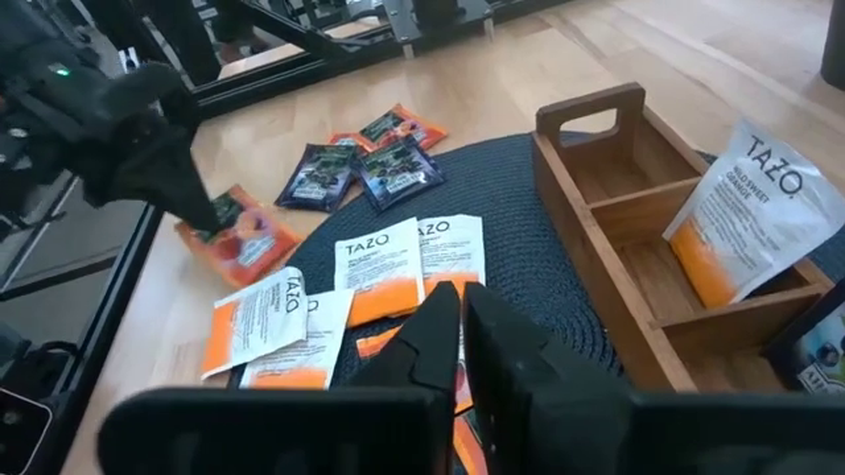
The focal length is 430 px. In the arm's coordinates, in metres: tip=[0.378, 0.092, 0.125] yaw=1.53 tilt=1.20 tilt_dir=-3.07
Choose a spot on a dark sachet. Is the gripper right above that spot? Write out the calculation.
Dark sachet: pixel (321, 180)
Spot straight below the gripper: below the image
Error right in the image ≈ -0.141 m
Error up in the image ≈ 0.257 m
Image right, in the arm's axes = (cos(yaw), sin(yaw)) = (cos(1.53), sin(1.53)) = (0.041, 0.999)
Image up, in the arm's axes = (-sin(yaw), cos(yaw)) = (-0.999, 0.041)
Move = error right · image right + error up · image up = -0.141 · (0.041, 0.999) + 0.257 · (-0.999, 0.041) = (-0.263, -0.130) m
New position = tip + move = (0.378, 0.092) + (-0.263, -0.130) = (0.115, -0.038) m
Length of the move = √((-0.263)² + (-0.130)²) = 0.293 m
Lined up (within 0.02 m)? 0.293 ≥ 0.02, so no
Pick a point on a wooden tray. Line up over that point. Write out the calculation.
Wooden tray: pixel (617, 177)
Spot straight below the gripper: below the image
Error right in the image ≈ 0.098 m
Error up in the image ≈ 0.185 m
Image right, in the arm's axes = (cos(yaw), sin(yaw)) = (cos(1.53), sin(1.53)) = (0.041, 0.999)
Image up, in the arm's axes = (-sin(yaw), cos(yaw)) = (-0.999, 0.041)
Move = error right · image right + error up · image up = 0.098 · (0.041, 0.999) + 0.185 · (-0.999, 0.041) = (-0.181, 0.105) m
New position = tip + move = (0.378, 0.092) + (-0.181, 0.105) = (0.197, 0.197) m
Length of the move = √((-0.181)² + 0.105²) = 0.209 m
Already lined up (within 0.02 m)? 0.209 ≥ 0.02, so no
